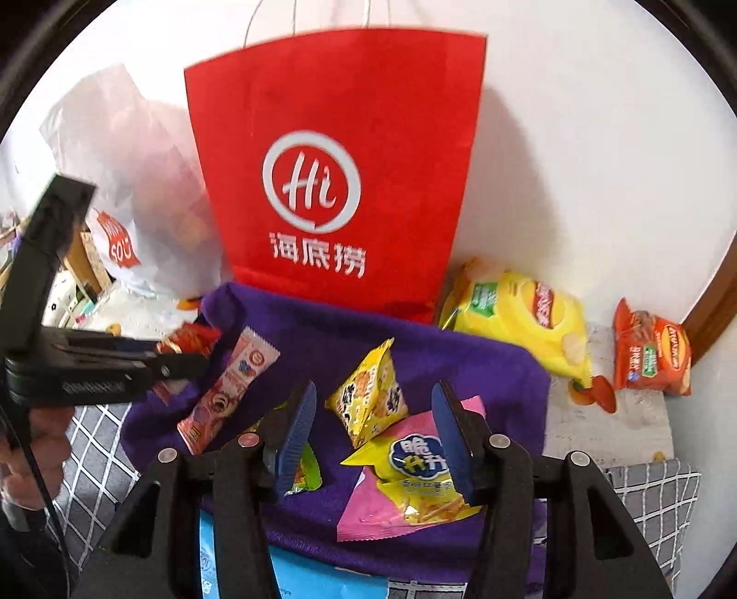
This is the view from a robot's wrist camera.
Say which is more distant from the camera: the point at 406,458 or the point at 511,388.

The point at 511,388

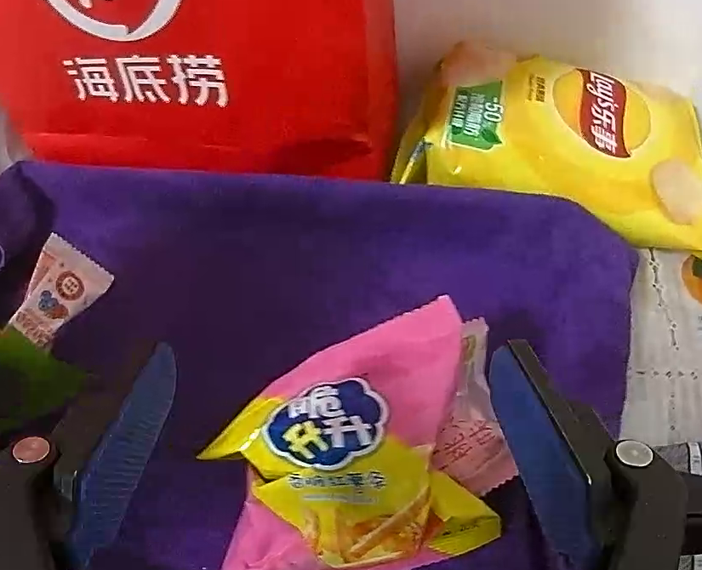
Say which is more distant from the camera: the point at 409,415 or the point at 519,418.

The point at 409,415

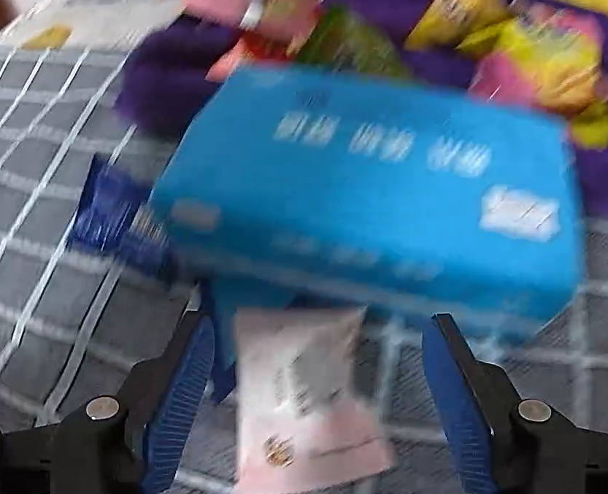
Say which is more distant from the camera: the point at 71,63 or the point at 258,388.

The point at 71,63

